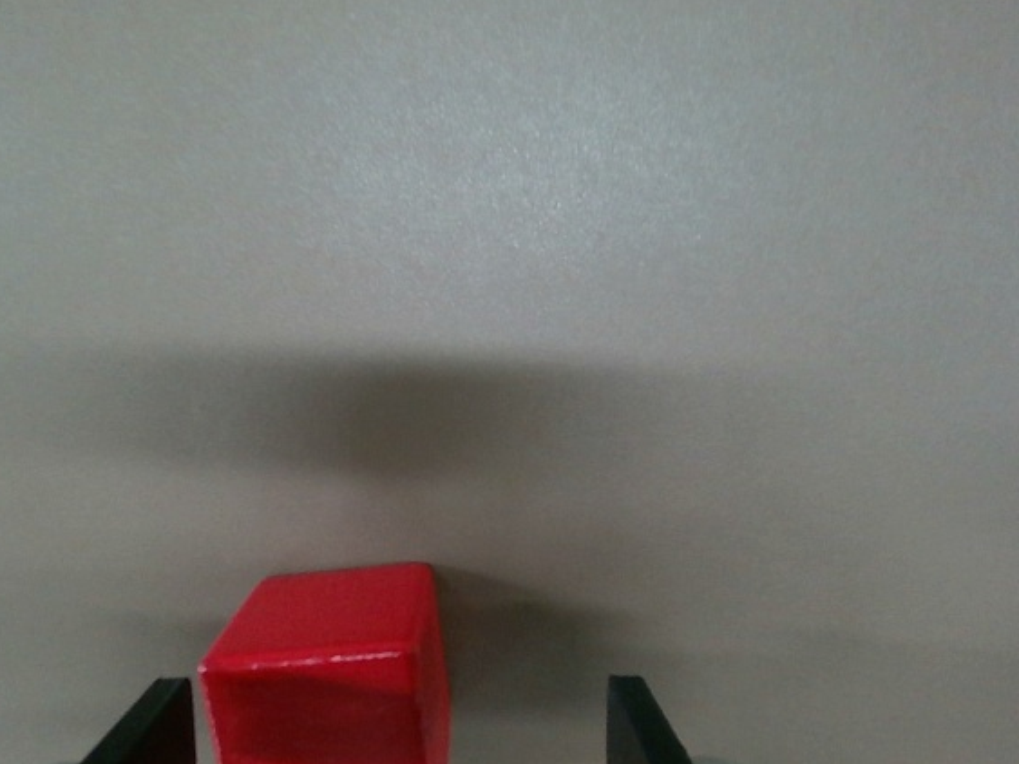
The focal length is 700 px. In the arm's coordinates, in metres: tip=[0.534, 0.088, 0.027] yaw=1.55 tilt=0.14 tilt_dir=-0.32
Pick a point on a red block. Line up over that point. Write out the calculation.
Red block: at (333, 719)
Going straight down, the gripper lands at: (401, 693)
Error right in the picture ≈ -0.013 m
Error up in the picture ≈ 0.005 m, after correcting for the viewing angle (in raw pixels, the point is below the landing spot)
Picture right, in the arm's axes = (cos(yaw), sin(yaw)) = (cos(1.55), sin(1.55)) = (0.021, 1.000)
Picture up, in the arm's axes = (-sin(yaw), cos(yaw)) = (-1.000, 0.021)
Move = error right · picture right + error up · picture up = -0.013 · (0.021, 1.000) + 0.005 · (-1.000, 0.021) = (-0.005, -0.013) m
New position = tip + move = (0.534, 0.088) + (-0.005, -0.013) = (0.529, 0.075) m
Distance to move = √((-0.005)² + (-0.013)²) = 0.014 m
Lined up to begin with (within 0.02 m)? 0.014 < 0.02, so yes
